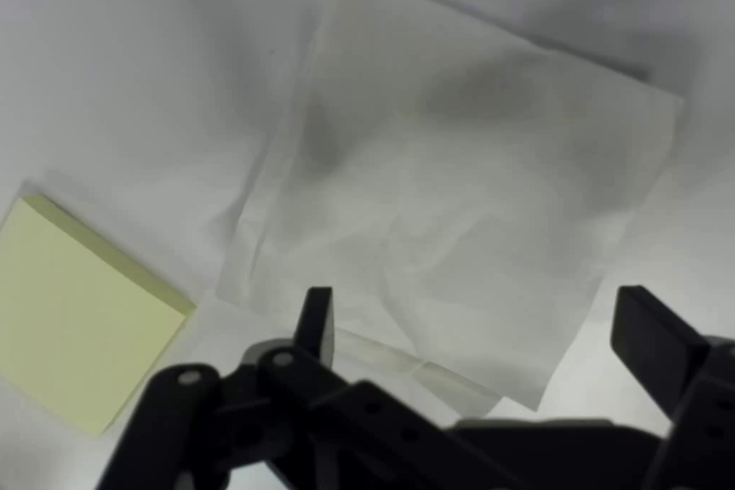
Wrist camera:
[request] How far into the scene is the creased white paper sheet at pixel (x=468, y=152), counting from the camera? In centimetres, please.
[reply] 18.8
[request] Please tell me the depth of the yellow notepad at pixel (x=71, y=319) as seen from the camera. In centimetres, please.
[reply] 21.7
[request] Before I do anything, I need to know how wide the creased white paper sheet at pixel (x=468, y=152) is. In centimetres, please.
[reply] 13.1
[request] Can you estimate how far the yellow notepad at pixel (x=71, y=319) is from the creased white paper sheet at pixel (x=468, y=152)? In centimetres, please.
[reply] 17.4
